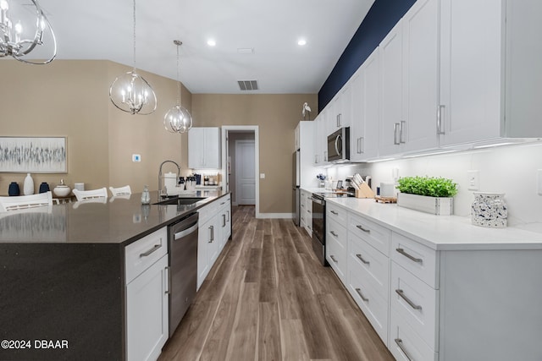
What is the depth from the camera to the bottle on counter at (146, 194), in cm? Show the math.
Edge pixels: (145, 185), (145, 204)
Physical size across the line of sight ≈ 16.3 cm
Size in pixels = 204 − 185 = 19 px
Focal length ≈ 230 px
Depth = focal length × physical size ÷ size in pixels = 230 × 16.3 ÷ 19 = 197.3 cm
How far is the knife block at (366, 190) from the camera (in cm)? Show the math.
Edge pixels: (355, 193), (374, 193)
Physical size across the line of sight ≈ 23.2 cm
Size in pixels = 374 − 355 = 19 px
Depth = focal length × physical size ÷ size in pixels = 230 × 23.2 ÷ 19 = 280.8 cm
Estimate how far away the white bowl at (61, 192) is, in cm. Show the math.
Edge pixels: (52, 191), (70, 191)
Physical size across the line of sight ≈ 33.3 cm
Size in pixels = 70 − 52 = 18 px
Depth = focal length × physical size ÷ size in pixels = 230 × 33.3 ÷ 18 = 425.5 cm
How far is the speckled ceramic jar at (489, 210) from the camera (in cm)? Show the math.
Edge pixels: (470, 209), (508, 209)
Physical size across the line of sight ≈ 20.5 cm
Size in pixels = 508 − 470 = 38 px
Depth = focal length × physical size ÷ size in pixels = 230 × 20.5 ÷ 38 = 124.1 cm
